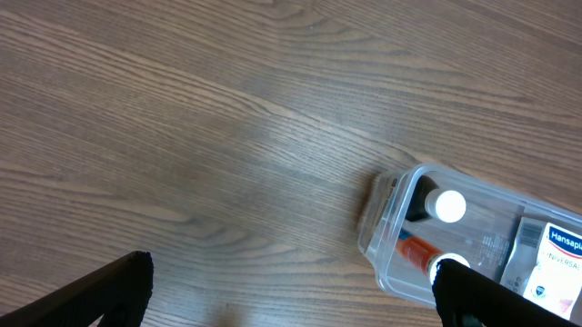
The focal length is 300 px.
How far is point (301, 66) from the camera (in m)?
0.36
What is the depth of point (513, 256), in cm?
38.7
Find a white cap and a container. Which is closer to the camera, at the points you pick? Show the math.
White cap: at (446, 203), depth ≈ 26.6 cm
Container: at (477, 237), depth ≈ 39.5 cm
Depths: 26.6 < 39.5
Closer: white cap
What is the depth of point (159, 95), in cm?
34.4
